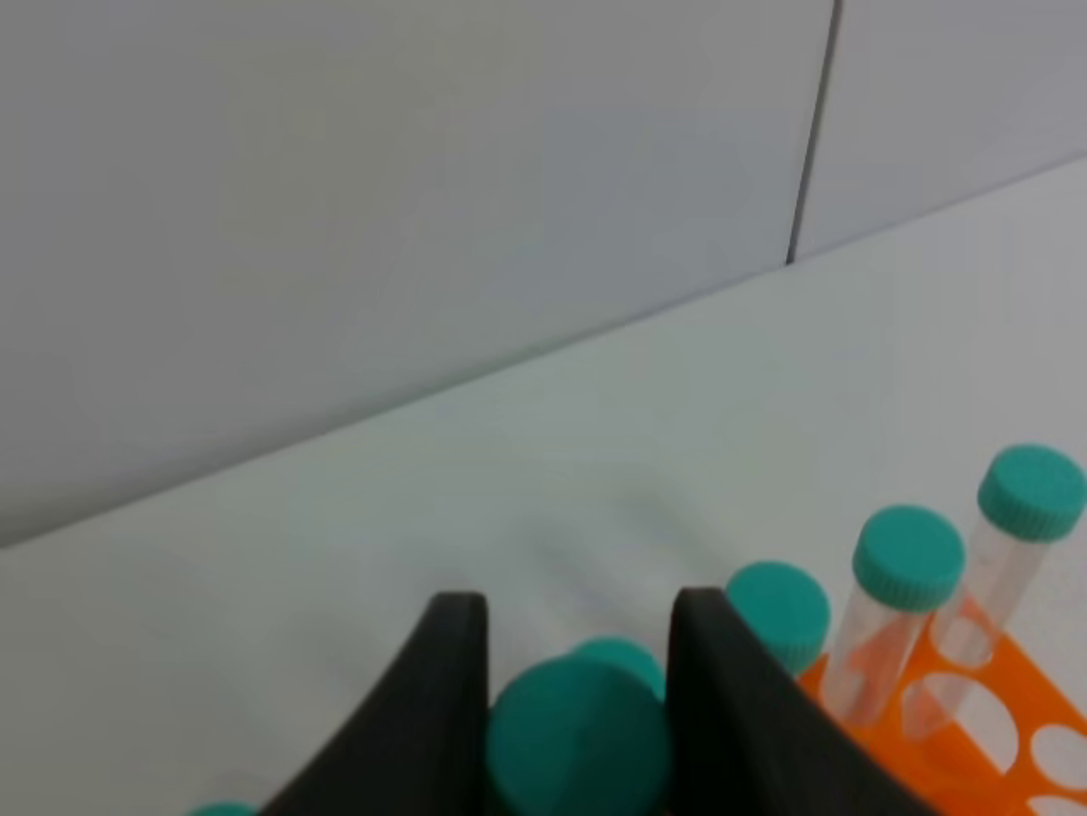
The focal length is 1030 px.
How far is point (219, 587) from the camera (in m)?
0.37
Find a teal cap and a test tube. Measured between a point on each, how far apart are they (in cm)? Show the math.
Teal cap: pixel (911, 553), depth ≈ 22.8 cm
Test tube: pixel (783, 604), depth ≈ 22.5 cm
Gap in the image plane ≈ 3.1 cm
Depth gap = 22.8 - 22.5 = 0.3 cm
Straight-line distance = √(gap in the image plane² + depth gap²) = √(3.1² + 0.3²) = 3.1 cm
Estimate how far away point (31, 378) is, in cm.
37.4
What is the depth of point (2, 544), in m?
0.41
